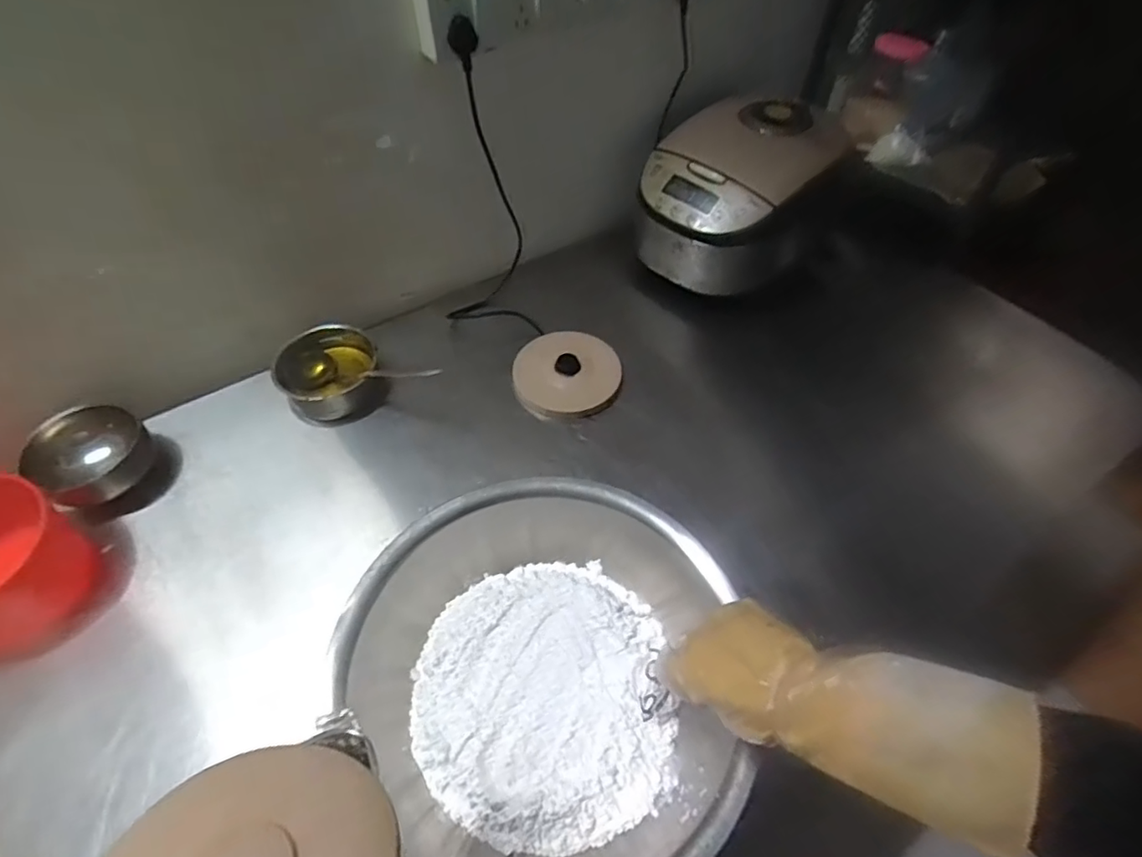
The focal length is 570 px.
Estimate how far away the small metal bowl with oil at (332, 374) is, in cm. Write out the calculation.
Edges: (273, 382), (381, 383)
Real size ≈ 15.2 cm
Size in pixels = √((381 − 273)² + (383 − 382)²) = 108 px
Depth = focal length × real size ÷ size in pixels = 570 × 15.2 ÷ 108 = 80.2 cm
